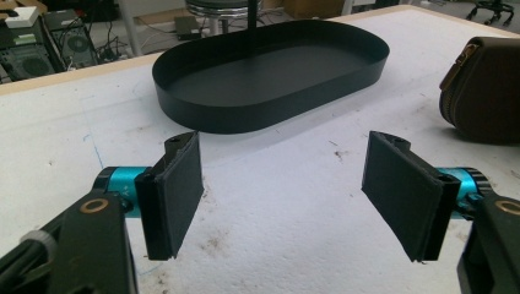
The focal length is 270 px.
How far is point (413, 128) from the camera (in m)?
0.263
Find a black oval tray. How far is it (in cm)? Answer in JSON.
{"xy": [239, 80], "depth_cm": 31.7}
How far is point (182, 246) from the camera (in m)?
0.163
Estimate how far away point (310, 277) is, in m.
0.153
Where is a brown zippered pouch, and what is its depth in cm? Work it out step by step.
Location: (478, 105)
Opposite edges: (479, 37), (479, 140)
Size in pixels = 140 - 37 = 103 px
Actual size ≈ 9.2 cm
Distance = focal length · actual size / size in pixels = 270 · 9.2 / 103 = 24.1 cm
